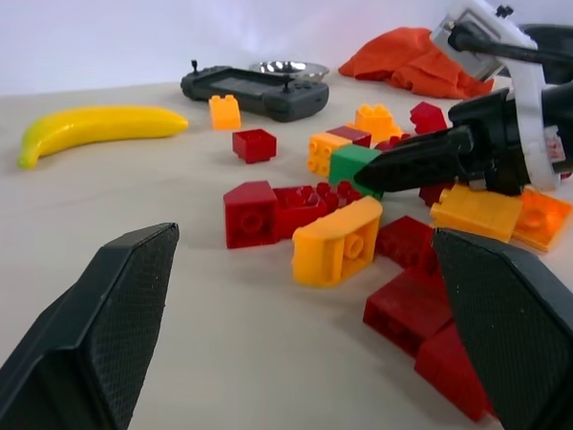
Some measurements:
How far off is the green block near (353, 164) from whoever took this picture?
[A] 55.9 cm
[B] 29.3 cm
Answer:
[B] 29.3 cm
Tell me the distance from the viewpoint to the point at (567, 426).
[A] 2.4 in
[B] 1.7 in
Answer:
[A] 2.4 in
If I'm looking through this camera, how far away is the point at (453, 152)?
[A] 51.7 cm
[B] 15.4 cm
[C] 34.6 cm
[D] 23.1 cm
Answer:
[D] 23.1 cm
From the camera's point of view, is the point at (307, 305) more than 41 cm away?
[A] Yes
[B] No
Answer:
[B] No
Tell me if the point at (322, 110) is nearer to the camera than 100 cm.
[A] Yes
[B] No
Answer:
[A] Yes
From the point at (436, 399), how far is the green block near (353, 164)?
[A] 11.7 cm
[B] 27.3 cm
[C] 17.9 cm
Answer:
[C] 17.9 cm
